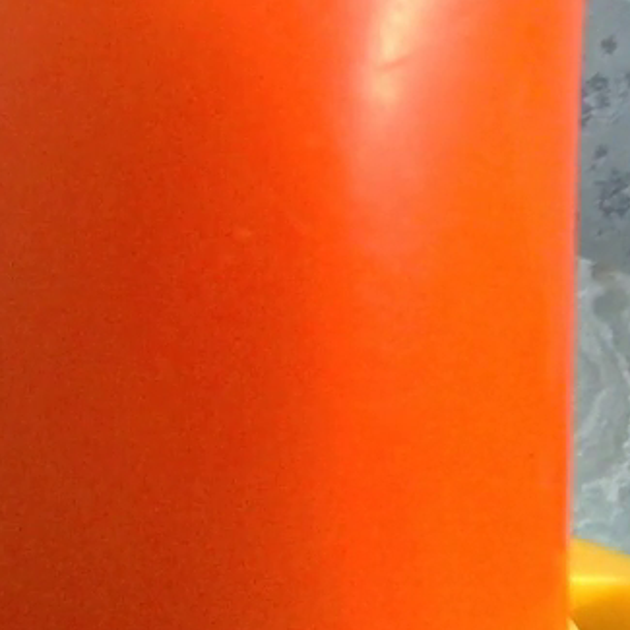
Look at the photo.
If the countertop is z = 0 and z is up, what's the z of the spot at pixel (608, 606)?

~24.8 centimeters

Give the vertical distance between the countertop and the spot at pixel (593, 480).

~0.0 centimeters

